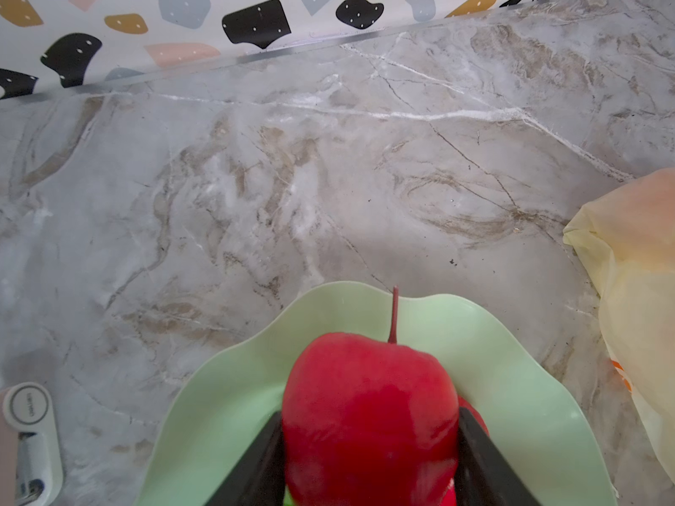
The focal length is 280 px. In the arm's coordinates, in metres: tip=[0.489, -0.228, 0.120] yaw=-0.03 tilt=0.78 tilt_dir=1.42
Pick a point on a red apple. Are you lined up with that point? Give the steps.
Red apple: pixel (370, 401)
Where the gripper would land if it went straight down: (367, 423)
Error right in the image ≈ -0.002 m
Error up in the image ≈ 0.010 m
Image right, in the arm's axes = (cos(yaw), sin(yaw)) = (cos(-0.03), sin(-0.03)) = (1.000, -0.030)
Image up, in the arm's axes = (-sin(yaw), cos(yaw)) = (0.030, 1.000)
Move = error right · image right + error up · image up = -0.002 · (1.000, -0.030) + 0.010 · (0.030, 1.000) = (-0.002, 0.010) m
Goal = tip + move = (0.489, -0.228) + (-0.002, 0.010) = (0.487, -0.218) m
Distance to move = √((-0.002)² + 0.010²) = 0.010 m
Lined up (within 0.02 m)? 0.010 < 0.02, so yes
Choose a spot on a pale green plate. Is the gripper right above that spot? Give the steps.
Pale green plate: pixel (229, 397)
Where the gripper would land if it went straight down: (367, 423)
Error right in the image ≈ -0.060 m
Error up in the image ≈ 0.003 m
Image right, in the arm's axes = (cos(yaw), sin(yaw)) = (cos(-0.03), sin(-0.03)) = (1.000, -0.030)
Image up, in the arm's axes = (-sin(yaw), cos(yaw)) = (0.030, 1.000)
Move = error right · image right + error up · image up = -0.060 · (1.000, -0.030) + 0.003 · (0.030, 1.000) = (-0.060, 0.005) m
Goal = tip + move = (0.489, -0.228) + (-0.060, 0.005) = (0.429, -0.223) m
Distance to move = √((-0.060)² + 0.005²) = 0.060 m
Lined up (within 0.02 m)? 0.060 ≥ 0.02, so no
